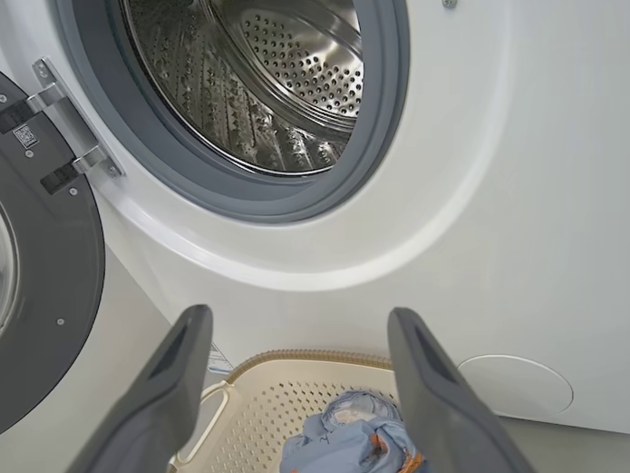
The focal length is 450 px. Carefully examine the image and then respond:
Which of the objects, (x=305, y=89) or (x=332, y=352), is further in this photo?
(x=305, y=89)

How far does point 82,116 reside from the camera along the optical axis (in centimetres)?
44.9

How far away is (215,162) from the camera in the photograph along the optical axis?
0.489 meters

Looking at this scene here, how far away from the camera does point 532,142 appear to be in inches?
11.08

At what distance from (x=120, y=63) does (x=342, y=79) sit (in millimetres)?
329

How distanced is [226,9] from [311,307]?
0.452 meters

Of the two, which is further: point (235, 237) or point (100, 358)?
point (100, 358)

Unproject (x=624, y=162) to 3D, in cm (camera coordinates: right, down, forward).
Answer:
(17.8, -4.3, 26.8)

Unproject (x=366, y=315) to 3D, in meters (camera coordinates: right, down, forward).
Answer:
(0.052, 0.081, 0.458)

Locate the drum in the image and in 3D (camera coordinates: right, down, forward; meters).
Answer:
(269, 57), at (-0.069, -0.268, 0.675)

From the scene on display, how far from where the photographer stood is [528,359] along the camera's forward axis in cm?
40.8

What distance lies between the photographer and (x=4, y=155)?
402mm

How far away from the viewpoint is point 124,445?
0.063 metres

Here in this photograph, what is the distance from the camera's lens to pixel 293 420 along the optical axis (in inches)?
21.93

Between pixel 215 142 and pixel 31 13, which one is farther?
pixel 215 142

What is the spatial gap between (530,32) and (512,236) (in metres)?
0.141

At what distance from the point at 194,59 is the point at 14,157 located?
11.25 inches

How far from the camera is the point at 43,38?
40.3 cm
